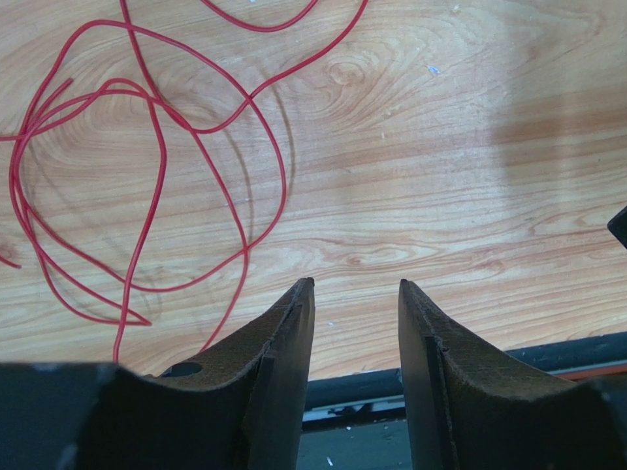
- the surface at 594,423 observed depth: 0.031 meters
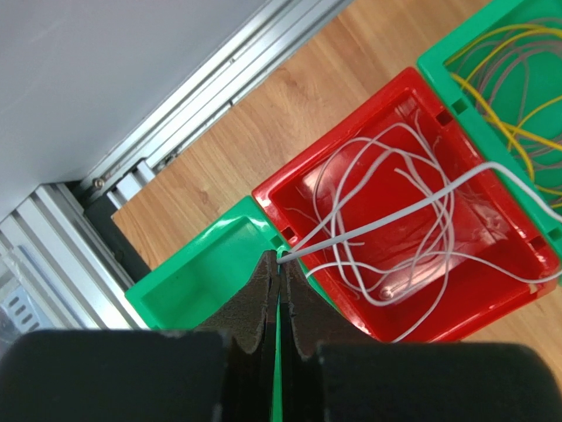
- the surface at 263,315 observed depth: 0.085 meters
